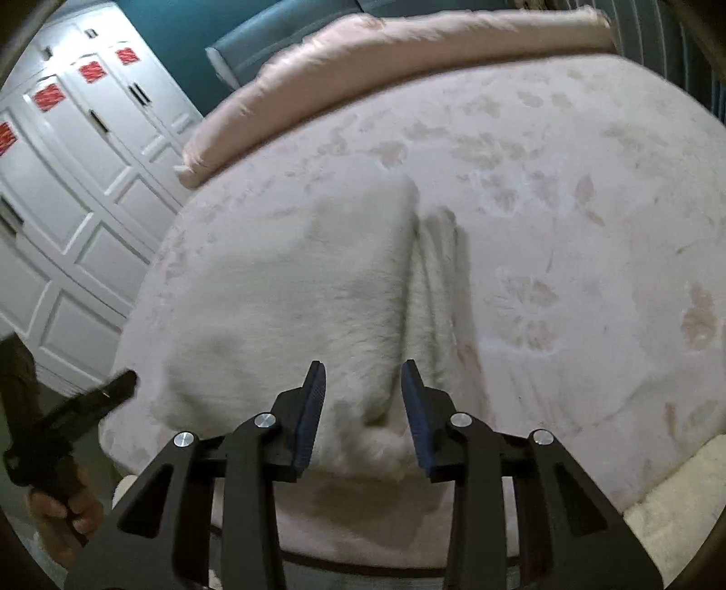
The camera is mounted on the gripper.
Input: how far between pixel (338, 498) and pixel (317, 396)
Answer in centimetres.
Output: 13cm.
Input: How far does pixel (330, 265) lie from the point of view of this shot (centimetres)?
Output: 20cm.
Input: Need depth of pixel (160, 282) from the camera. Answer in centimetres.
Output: 50cm.
